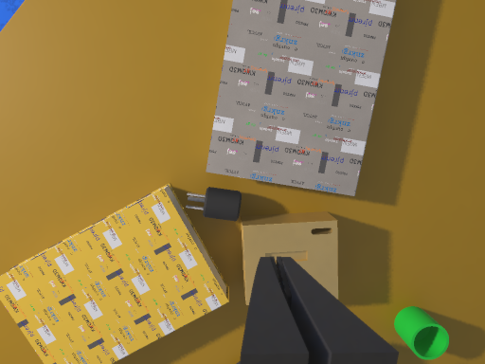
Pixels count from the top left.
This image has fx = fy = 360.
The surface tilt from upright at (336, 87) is 90 deg.
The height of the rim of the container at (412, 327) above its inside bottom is 1.2 in.
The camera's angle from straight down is 8 deg.
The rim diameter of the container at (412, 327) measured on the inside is 1.4 in.
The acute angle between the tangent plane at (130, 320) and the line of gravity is 90 deg.
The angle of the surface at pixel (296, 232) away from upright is 90 deg.
